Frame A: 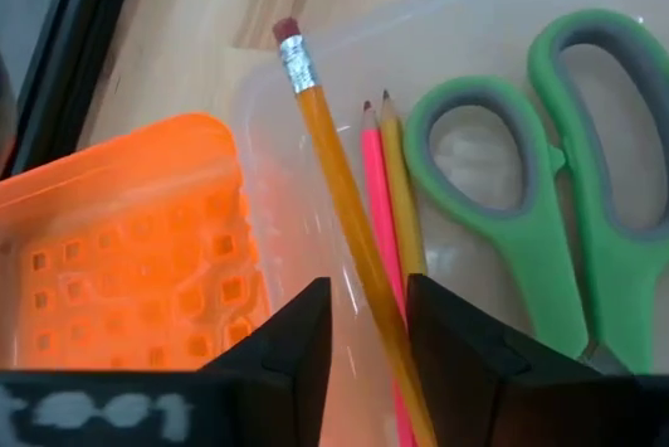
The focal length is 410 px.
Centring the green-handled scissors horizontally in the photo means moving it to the left.
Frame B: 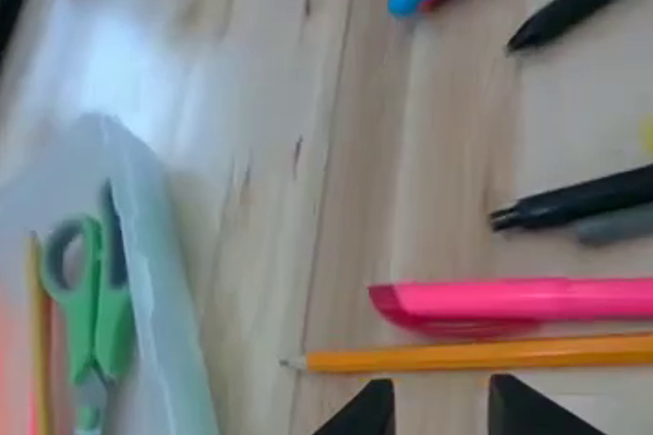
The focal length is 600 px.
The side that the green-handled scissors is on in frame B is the left.
